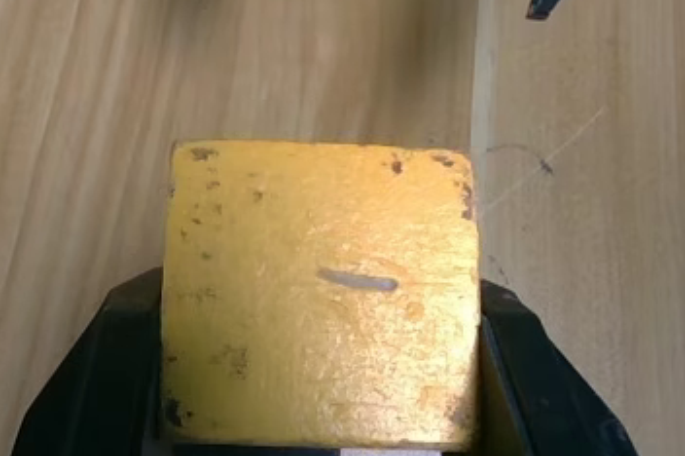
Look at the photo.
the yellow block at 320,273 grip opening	4.1 centimeters
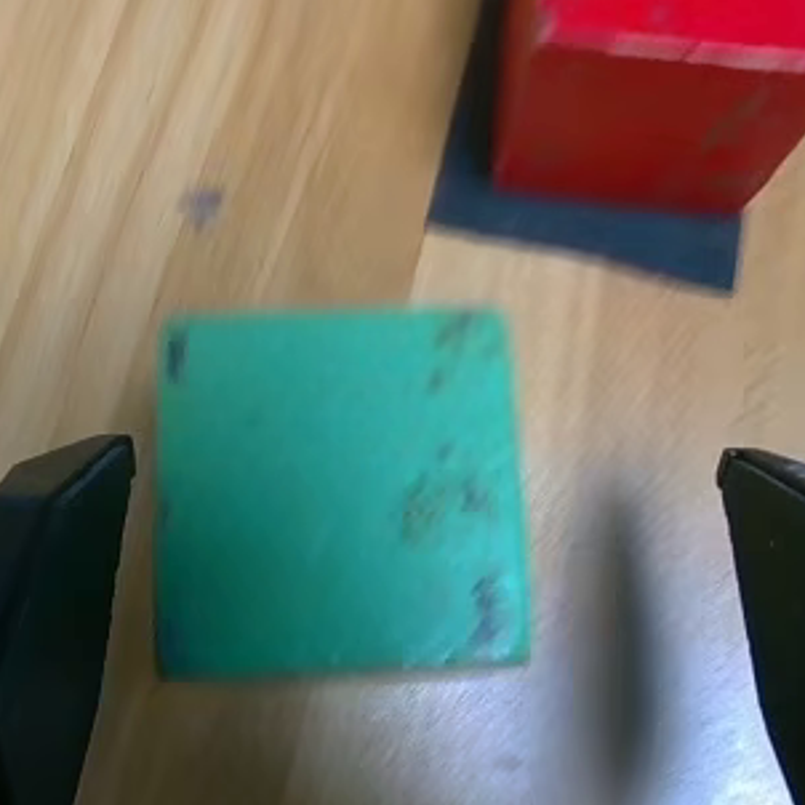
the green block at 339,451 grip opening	3.7 centimeters
